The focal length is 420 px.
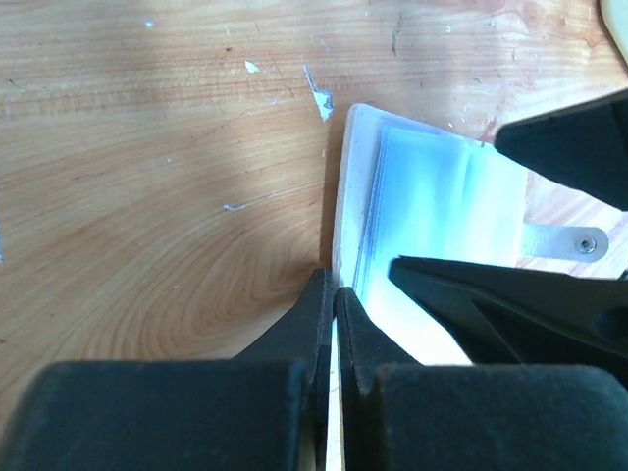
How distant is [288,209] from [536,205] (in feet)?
0.670

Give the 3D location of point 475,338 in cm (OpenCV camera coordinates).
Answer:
(5.0, 3.2, 12.8)

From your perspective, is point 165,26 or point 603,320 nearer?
point 603,320

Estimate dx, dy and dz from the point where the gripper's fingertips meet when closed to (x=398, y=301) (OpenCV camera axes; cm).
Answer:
(2.7, 0.7, 2.5)

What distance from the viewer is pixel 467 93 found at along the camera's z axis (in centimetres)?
19.6

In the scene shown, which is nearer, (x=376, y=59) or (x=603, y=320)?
(x=603, y=320)

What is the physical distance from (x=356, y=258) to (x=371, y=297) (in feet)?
0.062

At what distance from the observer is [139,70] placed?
0.102 metres

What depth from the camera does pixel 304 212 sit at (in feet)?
0.467

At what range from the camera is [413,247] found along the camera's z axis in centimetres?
17.3

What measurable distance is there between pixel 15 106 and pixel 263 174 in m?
0.061

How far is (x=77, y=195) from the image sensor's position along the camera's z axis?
98 millimetres

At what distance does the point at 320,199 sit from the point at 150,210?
0.188 feet

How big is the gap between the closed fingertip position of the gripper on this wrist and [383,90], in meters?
0.077

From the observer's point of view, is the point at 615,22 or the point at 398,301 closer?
the point at 398,301

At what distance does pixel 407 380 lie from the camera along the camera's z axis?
3.5 centimetres

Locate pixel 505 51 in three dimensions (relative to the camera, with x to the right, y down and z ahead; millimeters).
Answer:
(100, -96, 215)

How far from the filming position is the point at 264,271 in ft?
0.444

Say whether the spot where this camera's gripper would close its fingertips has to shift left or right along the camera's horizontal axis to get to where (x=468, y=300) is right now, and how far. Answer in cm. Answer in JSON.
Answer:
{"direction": "right", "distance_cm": 3.5}

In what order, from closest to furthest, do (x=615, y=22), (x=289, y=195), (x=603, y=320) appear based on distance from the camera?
1. (x=603, y=320)
2. (x=289, y=195)
3. (x=615, y=22)

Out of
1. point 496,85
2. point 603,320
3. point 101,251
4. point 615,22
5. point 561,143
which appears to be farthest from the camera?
point 615,22

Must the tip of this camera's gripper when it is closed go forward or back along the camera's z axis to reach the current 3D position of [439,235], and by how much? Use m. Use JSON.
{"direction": "forward", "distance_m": 0.033}

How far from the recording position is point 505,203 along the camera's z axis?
216mm

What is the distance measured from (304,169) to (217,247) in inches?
1.52

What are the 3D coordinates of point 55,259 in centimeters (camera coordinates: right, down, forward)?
(-5.7, 0.5, 9.7)

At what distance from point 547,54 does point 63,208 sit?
26.9cm

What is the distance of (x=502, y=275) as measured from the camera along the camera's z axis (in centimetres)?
10.9
